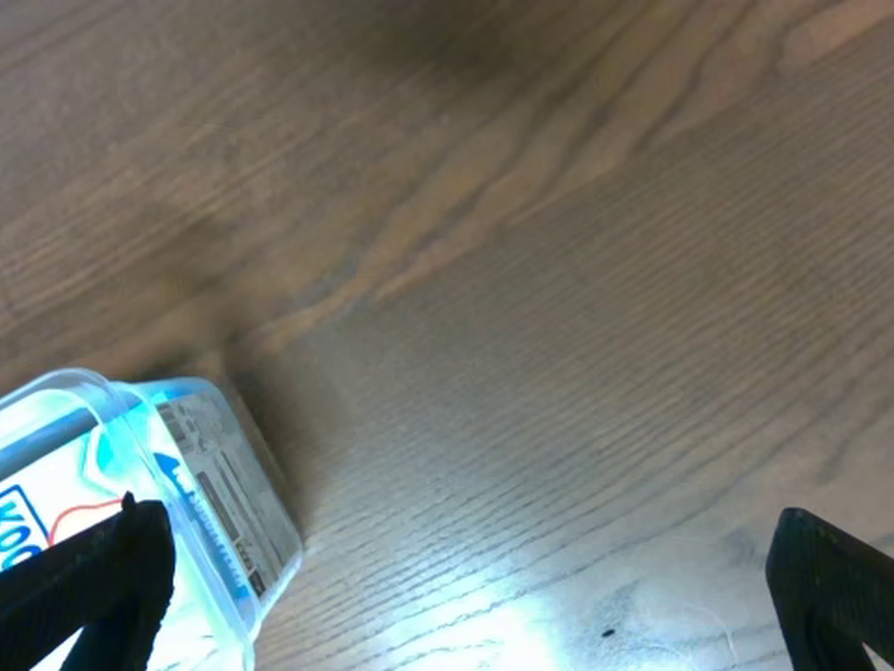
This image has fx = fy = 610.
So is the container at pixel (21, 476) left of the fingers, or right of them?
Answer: left
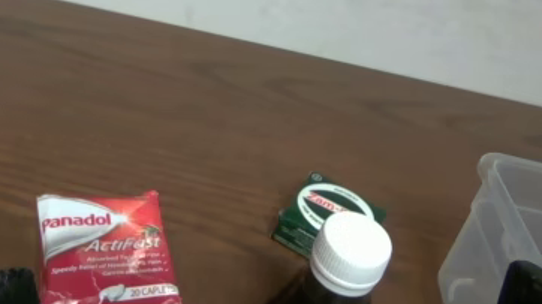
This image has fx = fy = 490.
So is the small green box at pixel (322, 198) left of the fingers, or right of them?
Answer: right
